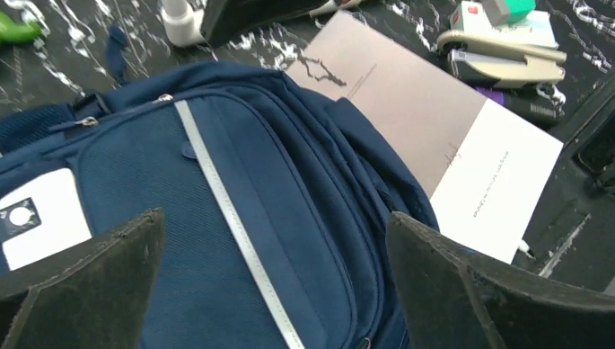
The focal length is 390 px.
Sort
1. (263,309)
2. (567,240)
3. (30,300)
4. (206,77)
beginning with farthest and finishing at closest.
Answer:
(567,240) > (206,77) > (263,309) > (30,300)

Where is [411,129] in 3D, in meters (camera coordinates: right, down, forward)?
(0.102, -0.044, 0.389)

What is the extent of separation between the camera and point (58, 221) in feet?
0.929

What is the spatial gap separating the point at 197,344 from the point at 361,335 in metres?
0.116

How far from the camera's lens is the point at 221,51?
0.454 meters

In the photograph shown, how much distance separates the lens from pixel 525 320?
0.068 m

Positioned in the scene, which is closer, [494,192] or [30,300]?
[30,300]

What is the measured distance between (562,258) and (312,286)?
302 millimetres

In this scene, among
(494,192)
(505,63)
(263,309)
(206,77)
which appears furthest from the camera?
(505,63)

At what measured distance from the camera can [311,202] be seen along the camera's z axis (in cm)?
29.1

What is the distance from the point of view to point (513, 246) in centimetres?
35.9

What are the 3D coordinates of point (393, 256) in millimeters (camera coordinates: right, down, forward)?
(31, 30, 144)

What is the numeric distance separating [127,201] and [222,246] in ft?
0.273

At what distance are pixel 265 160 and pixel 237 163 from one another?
0.071 ft

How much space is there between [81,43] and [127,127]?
0.668 ft

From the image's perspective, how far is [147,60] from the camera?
43.5 cm

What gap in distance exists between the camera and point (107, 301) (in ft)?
0.320

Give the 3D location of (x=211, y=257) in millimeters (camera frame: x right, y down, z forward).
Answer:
(-71, 61, 282)

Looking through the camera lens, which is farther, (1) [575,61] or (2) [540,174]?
(1) [575,61]

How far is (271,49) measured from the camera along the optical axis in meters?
0.465

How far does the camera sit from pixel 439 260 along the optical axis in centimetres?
10.3

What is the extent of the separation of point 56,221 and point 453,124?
368mm

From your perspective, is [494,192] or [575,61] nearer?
[494,192]
